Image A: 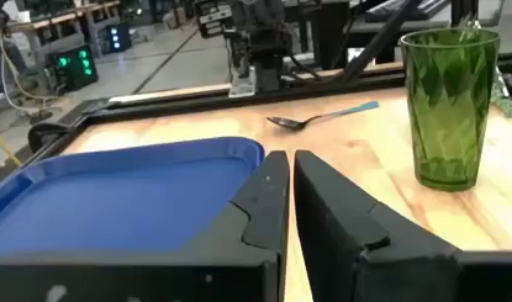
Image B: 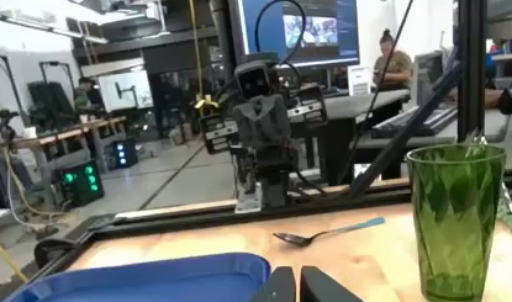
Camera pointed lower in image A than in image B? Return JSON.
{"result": "yes"}
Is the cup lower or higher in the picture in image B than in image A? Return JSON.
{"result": "lower"}
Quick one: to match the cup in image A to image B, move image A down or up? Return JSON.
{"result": "down"}
